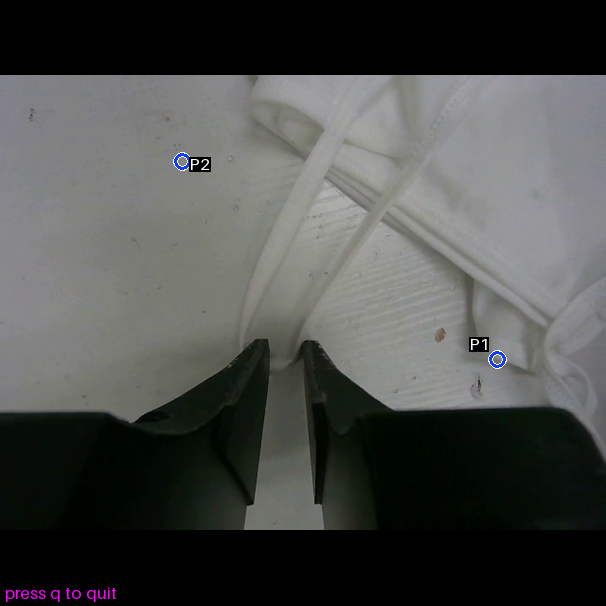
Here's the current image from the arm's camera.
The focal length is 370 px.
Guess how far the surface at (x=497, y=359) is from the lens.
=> 15.4 cm.
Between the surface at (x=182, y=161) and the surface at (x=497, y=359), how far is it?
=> 15.3 cm.
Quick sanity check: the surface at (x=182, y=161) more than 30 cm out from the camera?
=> No.
